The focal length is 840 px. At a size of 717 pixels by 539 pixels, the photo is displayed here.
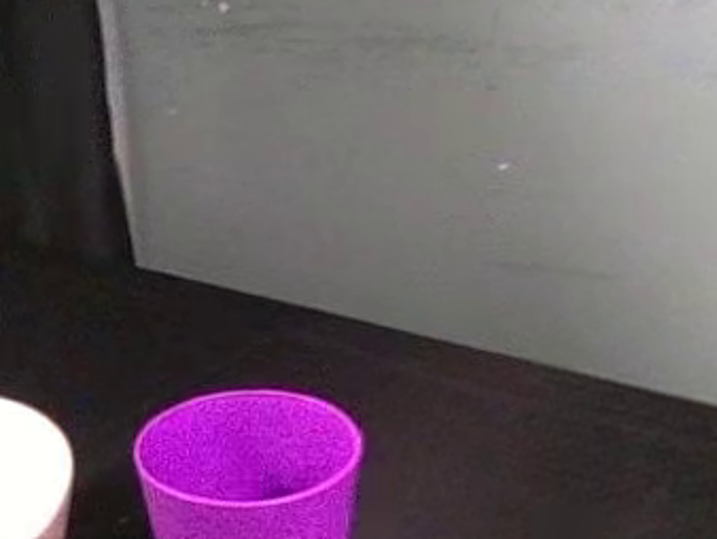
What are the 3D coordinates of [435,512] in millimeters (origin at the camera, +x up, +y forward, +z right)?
(-102, 348, 32)

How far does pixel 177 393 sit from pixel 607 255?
1.467ft

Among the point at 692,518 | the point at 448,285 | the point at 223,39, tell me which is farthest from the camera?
the point at 223,39

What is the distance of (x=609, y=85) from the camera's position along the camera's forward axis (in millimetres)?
715

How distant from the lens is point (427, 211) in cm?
83.3

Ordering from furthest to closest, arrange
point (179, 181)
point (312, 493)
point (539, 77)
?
point (179, 181)
point (539, 77)
point (312, 493)

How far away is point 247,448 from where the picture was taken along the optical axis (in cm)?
26.5

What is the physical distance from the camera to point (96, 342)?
50.5cm

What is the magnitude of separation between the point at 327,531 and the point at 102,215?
2.775 ft

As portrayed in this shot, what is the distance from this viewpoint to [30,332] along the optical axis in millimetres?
520

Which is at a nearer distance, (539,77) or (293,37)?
(539,77)

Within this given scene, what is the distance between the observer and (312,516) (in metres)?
0.212

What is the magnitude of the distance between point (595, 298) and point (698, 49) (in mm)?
218

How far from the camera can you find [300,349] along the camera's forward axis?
493 mm

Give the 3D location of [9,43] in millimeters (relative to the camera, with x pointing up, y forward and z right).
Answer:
(255, 918, -392)

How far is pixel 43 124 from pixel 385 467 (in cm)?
73.4

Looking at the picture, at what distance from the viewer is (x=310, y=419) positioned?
257mm

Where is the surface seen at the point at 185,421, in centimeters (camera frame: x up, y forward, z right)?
(-4.7, 25.2, -5.4)

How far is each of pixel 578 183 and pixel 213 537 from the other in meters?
0.604

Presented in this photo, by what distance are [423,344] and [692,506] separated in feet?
0.598

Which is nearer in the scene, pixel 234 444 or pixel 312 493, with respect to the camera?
pixel 312 493

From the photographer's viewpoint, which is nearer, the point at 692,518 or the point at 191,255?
the point at 692,518

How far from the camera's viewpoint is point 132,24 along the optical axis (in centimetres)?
96.8
